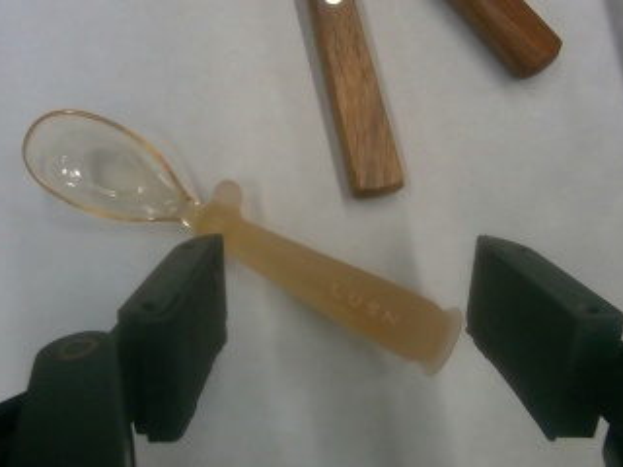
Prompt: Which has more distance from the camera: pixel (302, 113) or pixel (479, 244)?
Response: It would be pixel (302, 113).

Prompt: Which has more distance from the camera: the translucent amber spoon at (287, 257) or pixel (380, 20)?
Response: It would be pixel (380, 20).

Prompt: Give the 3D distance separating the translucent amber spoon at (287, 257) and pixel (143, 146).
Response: Close to 58mm.

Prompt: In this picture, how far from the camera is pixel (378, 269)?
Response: Approximately 131mm.

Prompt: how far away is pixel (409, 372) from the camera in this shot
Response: Depth: 129mm.

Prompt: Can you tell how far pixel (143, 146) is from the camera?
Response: It's roughly 131mm from the lens.

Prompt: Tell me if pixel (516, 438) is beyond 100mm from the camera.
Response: Yes.

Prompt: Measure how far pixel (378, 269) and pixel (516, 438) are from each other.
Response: It's about 66mm.

